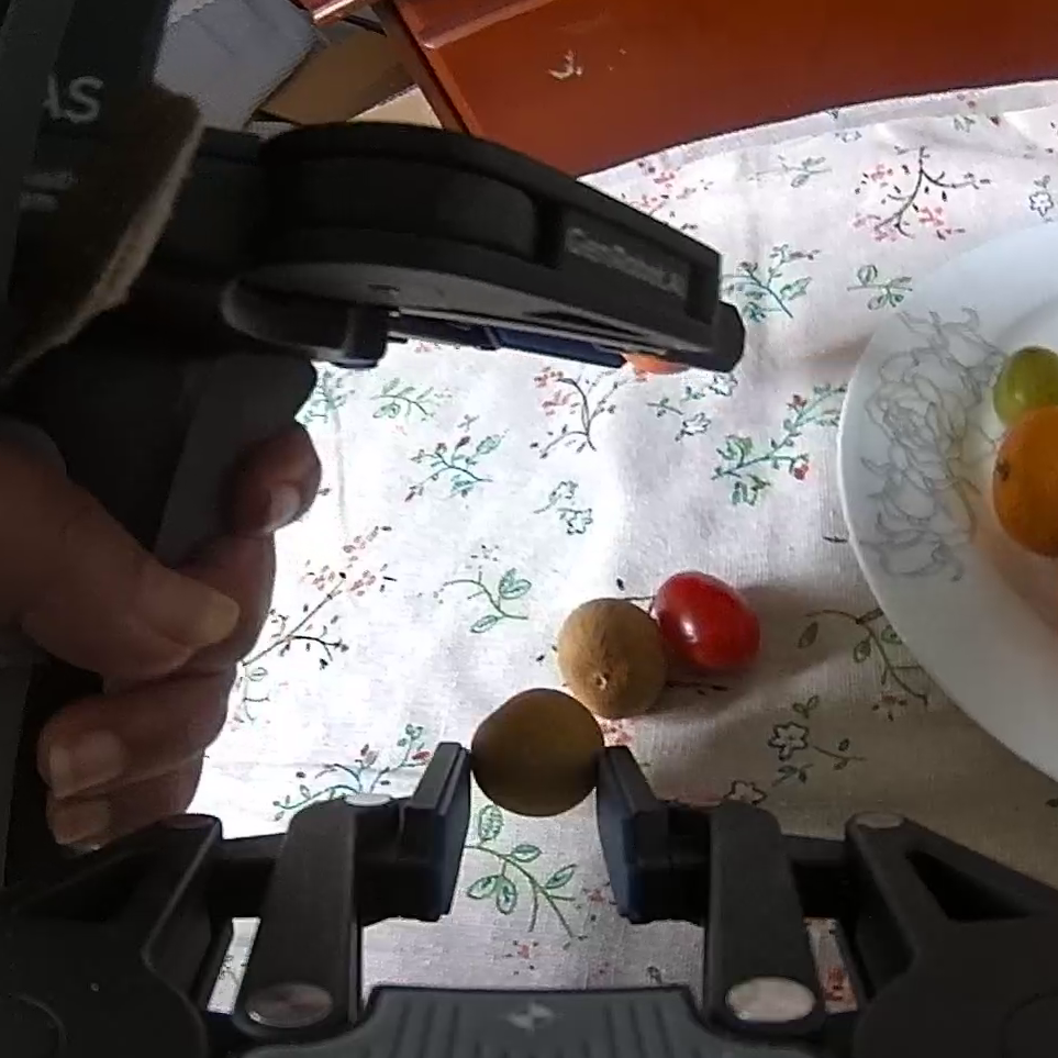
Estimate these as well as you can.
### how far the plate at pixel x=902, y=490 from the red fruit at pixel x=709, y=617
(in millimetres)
roughly 58 millimetres

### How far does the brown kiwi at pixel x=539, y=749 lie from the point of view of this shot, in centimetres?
13.7 centimetres.

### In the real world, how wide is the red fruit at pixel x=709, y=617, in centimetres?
Approximately 2.9 centimetres.

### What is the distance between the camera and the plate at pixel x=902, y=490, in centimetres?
Roughly 18.4 centimetres.

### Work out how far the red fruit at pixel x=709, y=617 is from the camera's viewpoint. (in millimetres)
I'd say 186 millimetres.

